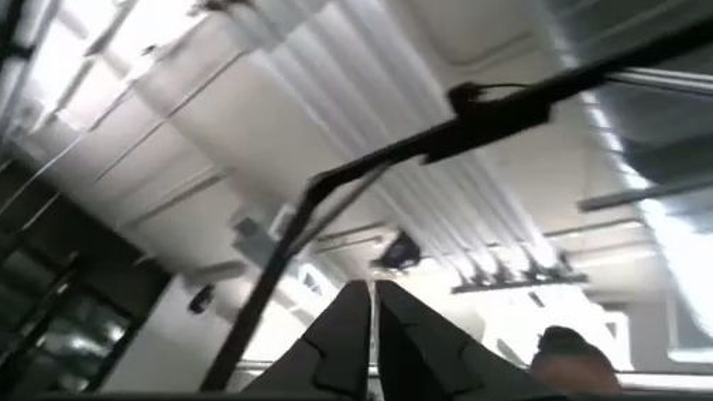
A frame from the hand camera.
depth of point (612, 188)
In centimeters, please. 187 cm
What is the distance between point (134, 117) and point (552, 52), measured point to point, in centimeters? 244 cm
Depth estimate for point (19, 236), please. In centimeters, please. 338 cm
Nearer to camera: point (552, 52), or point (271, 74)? Point (552, 52)
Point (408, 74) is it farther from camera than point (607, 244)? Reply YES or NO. NO
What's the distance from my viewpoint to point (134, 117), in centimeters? 283 cm
